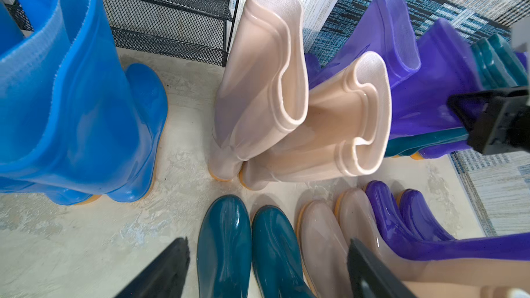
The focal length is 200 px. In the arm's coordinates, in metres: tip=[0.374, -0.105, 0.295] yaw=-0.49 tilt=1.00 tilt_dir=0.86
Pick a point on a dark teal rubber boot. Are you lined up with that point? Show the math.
Dark teal rubber boot: at (225, 234)
Going straight down, the gripper lands at: (221, 249)
Offset right in the picture ≈ 0.005 m
Offset up in the picture ≈ 0.018 m
Picture right, in the arm's axes = (cos(yaw), sin(yaw)) = (cos(-0.49), sin(-0.49)) = (0.882, -0.471)
Picture up, in the arm's axes = (-sin(yaw), cos(yaw)) = (0.471, 0.882)
Move = offset right × picture right + offset up × picture up = 0.005 × (0.882, -0.471) + 0.018 × (0.471, 0.882) = (0.013, 0.014) m
New position = tip + move = (0.374, -0.105) + (0.013, 0.014) = (0.387, -0.091) m
Length of the move = √(0.013² + 0.014²) = 0.019 m
Lined up (within 0.02 m)? 0.019 < 0.02, so yes
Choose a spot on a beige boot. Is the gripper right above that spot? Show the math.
Beige boot: at (262, 94)
Going straight down, the gripper lands at: (221, 249)
Offset right in the picture ≈ 0.004 m
Offset up in the picture ≈ 0.116 m
Picture right, in the arm's axes = (cos(yaw), sin(yaw)) = (cos(-0.49), sin(-0.49)) = (0.882, -0.471)
Picture up, in the arm's axes = (-sin(yaw), cos(yaw)) = (0.471, 0.882)
Move = offset right × picture right + offset up × picture up = 0.004 × (0.882, -0.471) + 0.116 × (0.471, 0.882) = (0.058, 0.100) m
New position = tip + move = (0.374, -0.105) + (0.058, 0.100) = (0.432, -0.005) m
Length of the move = √(0.058² + 0.100²) = 0.116 m
Lined up (within 0.02 m)? 0.116 ≥ 0.02, so no
